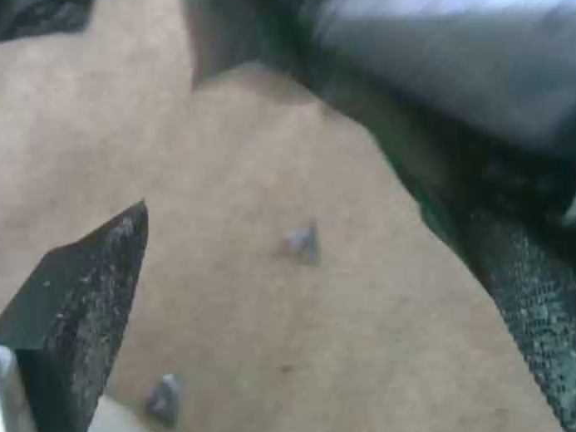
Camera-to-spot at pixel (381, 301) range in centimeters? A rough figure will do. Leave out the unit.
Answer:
52
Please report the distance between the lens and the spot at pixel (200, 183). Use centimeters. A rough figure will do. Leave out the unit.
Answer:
58
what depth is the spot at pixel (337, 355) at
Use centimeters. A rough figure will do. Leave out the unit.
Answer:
51
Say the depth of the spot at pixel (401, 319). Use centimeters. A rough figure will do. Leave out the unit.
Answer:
52
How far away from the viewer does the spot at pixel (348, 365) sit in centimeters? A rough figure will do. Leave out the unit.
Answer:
50
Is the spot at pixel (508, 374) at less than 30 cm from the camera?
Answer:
no
